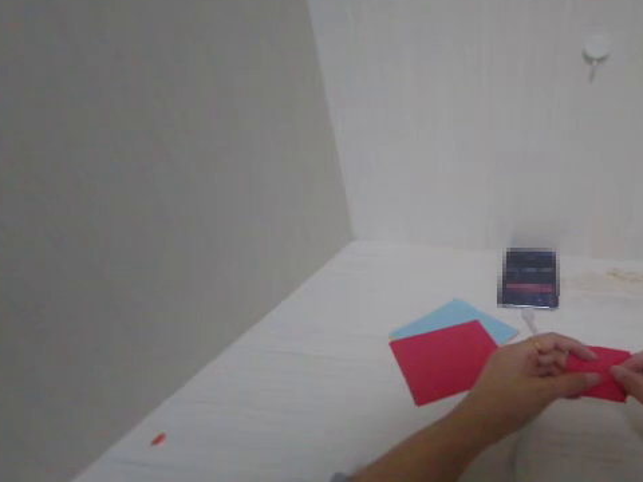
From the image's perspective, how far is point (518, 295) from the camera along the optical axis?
0.481 m

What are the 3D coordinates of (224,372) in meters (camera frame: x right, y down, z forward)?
(-0.082, 0.168, 0.487)

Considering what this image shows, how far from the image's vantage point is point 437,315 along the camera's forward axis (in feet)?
1.603

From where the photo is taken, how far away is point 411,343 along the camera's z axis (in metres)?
0.462

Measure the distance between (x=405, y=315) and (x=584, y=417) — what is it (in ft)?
0.794

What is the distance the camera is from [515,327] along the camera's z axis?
43.8 cm

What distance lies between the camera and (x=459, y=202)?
60.1 centimetres

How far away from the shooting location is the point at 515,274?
1.717 feet

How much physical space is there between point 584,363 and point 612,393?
35 millimetres

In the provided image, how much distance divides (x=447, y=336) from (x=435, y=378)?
65 millimetres

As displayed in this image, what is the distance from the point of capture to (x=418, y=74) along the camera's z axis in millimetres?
511

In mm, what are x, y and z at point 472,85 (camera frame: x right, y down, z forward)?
(176, -257, 485)

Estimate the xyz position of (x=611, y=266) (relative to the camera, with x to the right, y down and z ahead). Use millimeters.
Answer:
(401, 56, 509)

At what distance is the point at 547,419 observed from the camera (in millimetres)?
318

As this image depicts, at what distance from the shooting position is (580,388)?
0.932 feet

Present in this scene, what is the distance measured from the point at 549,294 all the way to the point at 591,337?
0.091 meters
